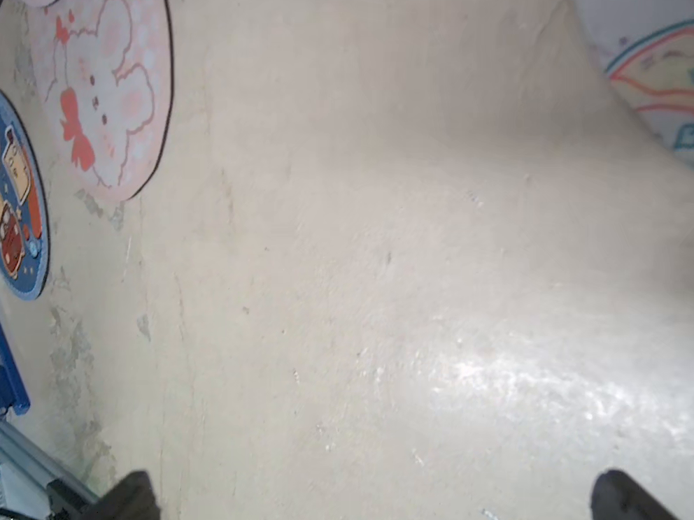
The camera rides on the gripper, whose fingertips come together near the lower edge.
lateral move to align with the pink bunny coaster @ (101, 33) (centimetres; use signs: + is right): -17.0
TCP to the pink bunny coaster @ (101, 33) along tool axis (centimetres): 24.6
